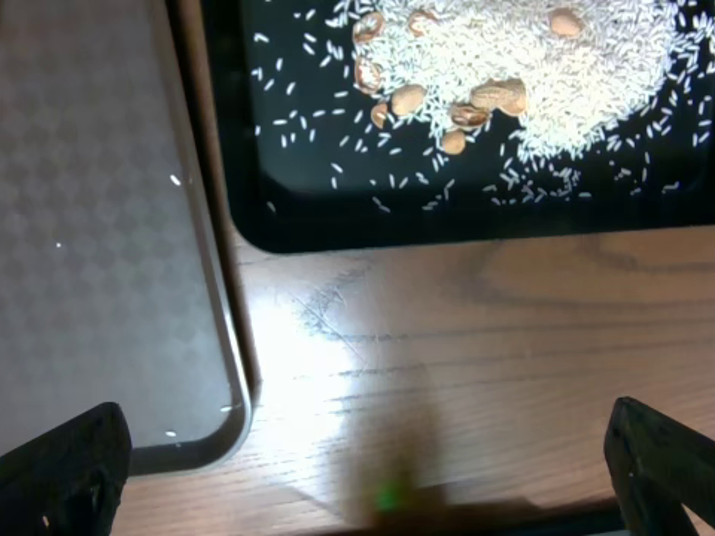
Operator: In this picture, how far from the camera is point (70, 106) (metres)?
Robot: 0.255 m.
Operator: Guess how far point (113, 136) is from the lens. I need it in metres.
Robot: 0.260 m.
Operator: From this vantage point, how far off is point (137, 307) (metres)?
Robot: 0.289 m.
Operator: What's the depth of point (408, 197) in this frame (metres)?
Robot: 0.272 m.
